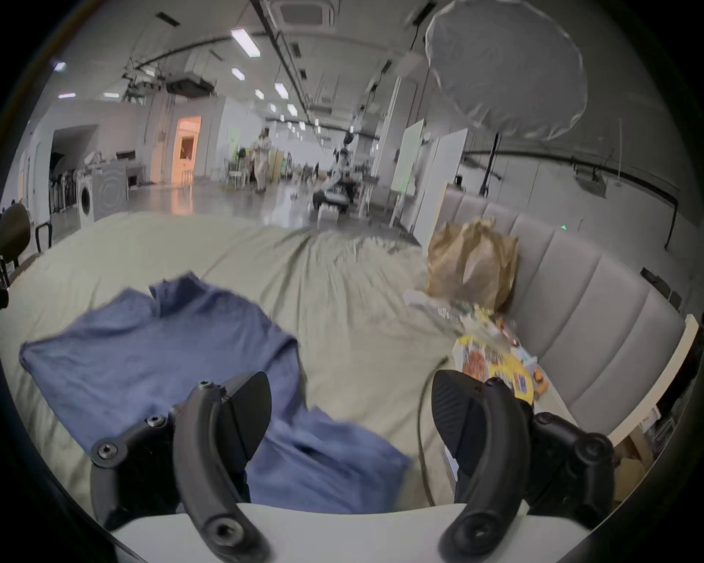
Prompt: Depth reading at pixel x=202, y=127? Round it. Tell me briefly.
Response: Roughly 414 cm from the viewpoint.

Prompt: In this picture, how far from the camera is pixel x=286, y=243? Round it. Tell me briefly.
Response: Roughly 72 cm from the viewpoint.

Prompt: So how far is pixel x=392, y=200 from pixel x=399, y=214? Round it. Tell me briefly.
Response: Close to 97 cm.

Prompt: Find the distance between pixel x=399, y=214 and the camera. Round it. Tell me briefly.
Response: I'd estimate 418 cm.

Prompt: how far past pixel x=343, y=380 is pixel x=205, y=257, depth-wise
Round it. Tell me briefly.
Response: About 20 cm.

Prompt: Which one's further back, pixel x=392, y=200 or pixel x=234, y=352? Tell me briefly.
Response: It's pixel x=392, y=200.

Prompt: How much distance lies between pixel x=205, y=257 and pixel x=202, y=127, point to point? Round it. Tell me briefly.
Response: Around 733 cm, point to point.

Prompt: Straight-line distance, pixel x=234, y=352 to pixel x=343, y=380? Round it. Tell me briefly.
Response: Just about 18 cm.

